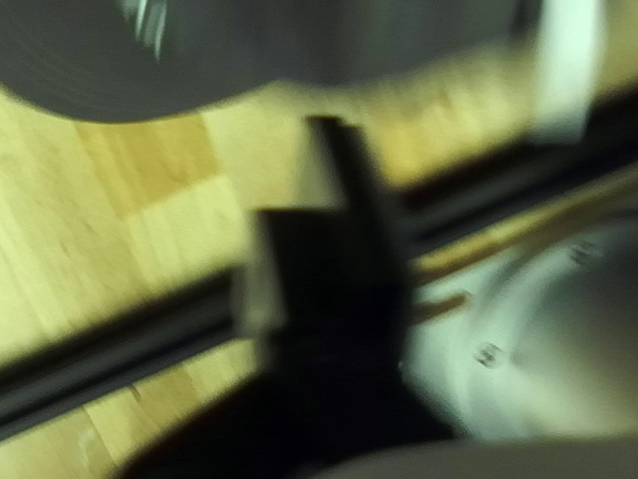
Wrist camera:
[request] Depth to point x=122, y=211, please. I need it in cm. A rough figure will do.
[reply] roughly 39 centimeters
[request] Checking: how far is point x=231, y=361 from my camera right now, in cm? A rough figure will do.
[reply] roughly 43 centimeters
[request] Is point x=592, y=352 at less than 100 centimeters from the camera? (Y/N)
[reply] Y
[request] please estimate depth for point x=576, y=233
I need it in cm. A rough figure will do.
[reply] roughly 45 centimeters
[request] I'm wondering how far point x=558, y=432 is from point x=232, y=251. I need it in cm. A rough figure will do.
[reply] roughly 14 centimeters
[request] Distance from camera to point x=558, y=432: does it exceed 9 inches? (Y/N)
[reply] Y
